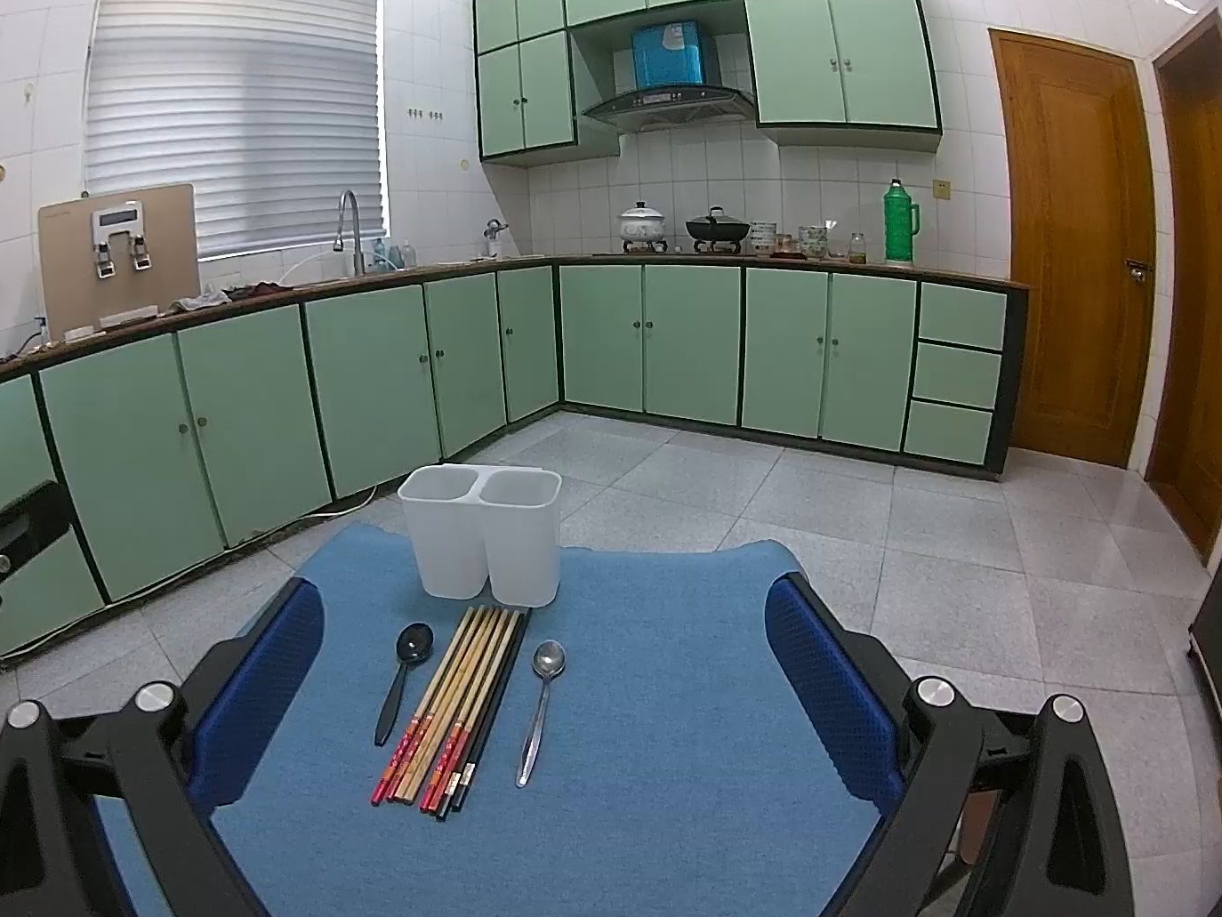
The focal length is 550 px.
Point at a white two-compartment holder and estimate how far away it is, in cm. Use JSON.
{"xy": [478, 521], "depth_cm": 49.7}
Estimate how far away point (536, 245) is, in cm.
330.4
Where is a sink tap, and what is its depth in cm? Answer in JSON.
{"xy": [349, 196], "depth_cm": 199.1}
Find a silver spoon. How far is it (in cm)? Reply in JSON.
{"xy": [547, 662], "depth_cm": 43.7}
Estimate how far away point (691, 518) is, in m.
1.69
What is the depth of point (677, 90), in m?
2.05
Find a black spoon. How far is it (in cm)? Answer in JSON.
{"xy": [414, 646], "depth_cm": 45.3}
